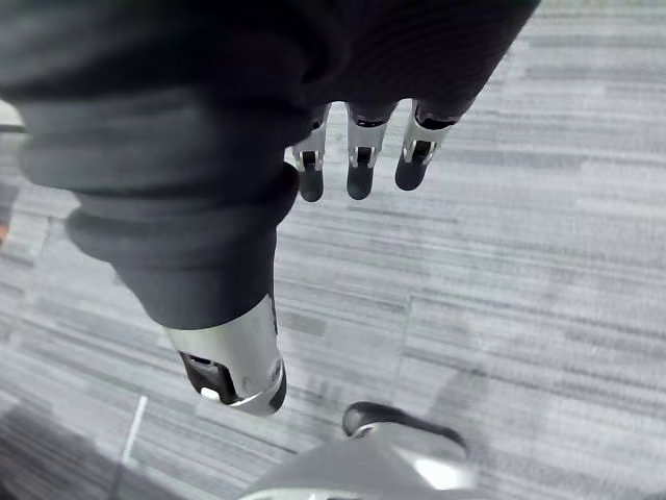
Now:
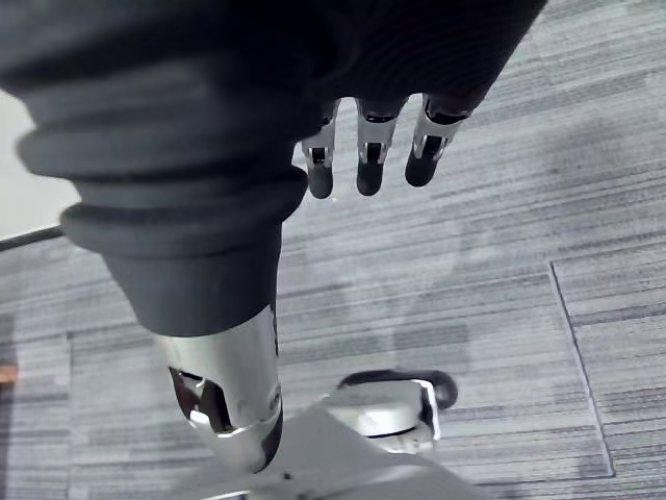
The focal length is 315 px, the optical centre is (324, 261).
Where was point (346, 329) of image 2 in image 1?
hidden
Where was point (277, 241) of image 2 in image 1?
on the gripper
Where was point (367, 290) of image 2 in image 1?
hidden
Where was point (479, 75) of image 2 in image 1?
on the gripper
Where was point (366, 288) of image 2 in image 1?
hidden
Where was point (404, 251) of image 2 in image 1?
[308, 245]
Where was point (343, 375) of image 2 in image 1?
hidden
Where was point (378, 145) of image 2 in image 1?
on the gripper
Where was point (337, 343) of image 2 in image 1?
hidden
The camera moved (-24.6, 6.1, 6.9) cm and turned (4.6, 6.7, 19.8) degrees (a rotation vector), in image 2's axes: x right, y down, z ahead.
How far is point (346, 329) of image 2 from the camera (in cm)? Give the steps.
Same point in image 1: hidden, so can't triangulate
Depth by eye ≈ 55.8 cm
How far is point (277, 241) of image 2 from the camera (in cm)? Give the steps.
Same point in image 1: it moves with the camera, so can't triangulate
Depth by eye ≈ 7.0 cm
